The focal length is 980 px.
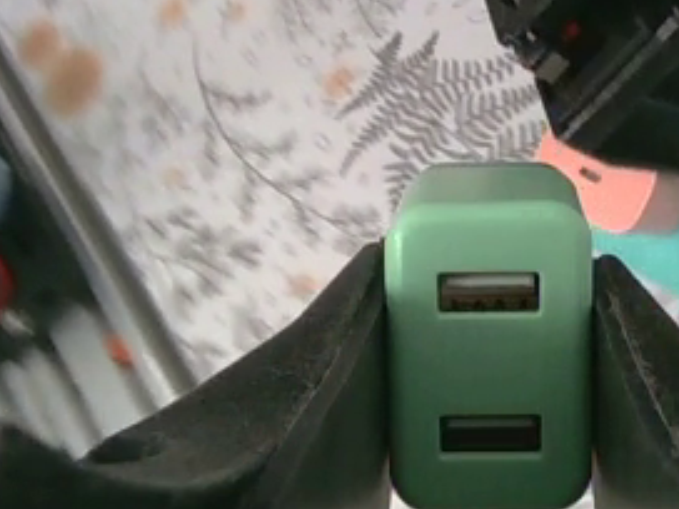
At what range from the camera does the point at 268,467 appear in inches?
2.85

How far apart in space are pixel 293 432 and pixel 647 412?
0.030 metres

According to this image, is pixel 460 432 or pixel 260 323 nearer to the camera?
pixel 460 432

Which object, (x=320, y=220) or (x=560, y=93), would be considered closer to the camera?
(x=560, y=93)

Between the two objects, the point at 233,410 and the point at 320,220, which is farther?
the point at 320,220

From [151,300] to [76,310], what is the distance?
4.4 cm

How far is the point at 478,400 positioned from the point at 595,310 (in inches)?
0.71

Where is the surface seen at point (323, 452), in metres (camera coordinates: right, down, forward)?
(-0.001, 0.015, 0.076)

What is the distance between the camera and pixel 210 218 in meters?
0.480

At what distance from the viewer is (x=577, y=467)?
0.397 ft

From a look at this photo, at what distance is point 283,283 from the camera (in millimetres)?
451

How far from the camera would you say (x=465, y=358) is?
0.120 meters

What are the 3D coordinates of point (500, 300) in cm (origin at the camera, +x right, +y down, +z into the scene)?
(2.0, 0.6, 11.9)

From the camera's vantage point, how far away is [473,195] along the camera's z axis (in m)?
0.121

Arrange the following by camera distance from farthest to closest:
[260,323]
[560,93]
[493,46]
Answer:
1. [260,323]
2. [493,46]
3. [560,93]

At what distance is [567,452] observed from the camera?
121 mm

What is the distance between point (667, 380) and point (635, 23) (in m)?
0.179

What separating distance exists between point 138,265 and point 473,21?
19.9cm

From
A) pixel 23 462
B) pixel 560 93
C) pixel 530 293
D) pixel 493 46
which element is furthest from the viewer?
pixel 493 46

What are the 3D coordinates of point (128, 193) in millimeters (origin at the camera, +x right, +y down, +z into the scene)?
(-102, -31, 509)

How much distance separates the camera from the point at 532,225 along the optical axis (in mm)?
117

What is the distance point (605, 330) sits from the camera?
11.1 centimetres

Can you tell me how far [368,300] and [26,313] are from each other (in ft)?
1.370
